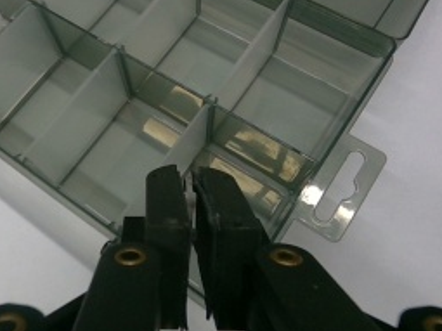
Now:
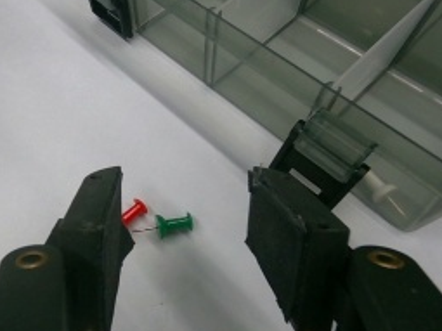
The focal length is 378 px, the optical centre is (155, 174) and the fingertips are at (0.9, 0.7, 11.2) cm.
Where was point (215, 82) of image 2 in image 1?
[61, 182]
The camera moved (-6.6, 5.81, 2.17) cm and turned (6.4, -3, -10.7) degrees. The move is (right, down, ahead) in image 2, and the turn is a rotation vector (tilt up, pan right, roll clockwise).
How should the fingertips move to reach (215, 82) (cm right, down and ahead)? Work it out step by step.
In image 1: (61, 182)
Lens distortion: small
With the camera's turn undone = (61, 182) rotated by (-6.4, 3, 10.7) degrees = (77, 208)
Shift in x = 77 - 215 = -138 px
Pixels from centre = 77 - 155 = -78 px
Depth = (focal length × move right - pixels from centre × move ahead) / shift = (378 × (-6.6) - (-78) × 2.17) / (-138) = (-2494.8 - (-169.26)) / (-138) = -2325.54 / (-138) = 16.9 cm
Right of the camera = (x - centre x) × depth / focal length = (215 - 155) × 16.9 / 378 = 2.7 cm
Down from the camera = (y - centre y) × depth / focal length = (82 - 174) × 16.9 / 378 = -4.1 cm
Offset = (right, down, depth) - fingertips = (2.7, -4.1, 16.9) - (0.9, 0.7, 11.2) = (1.8, -4.8, 5.7) cm
Is that point where the fingertips would close? no
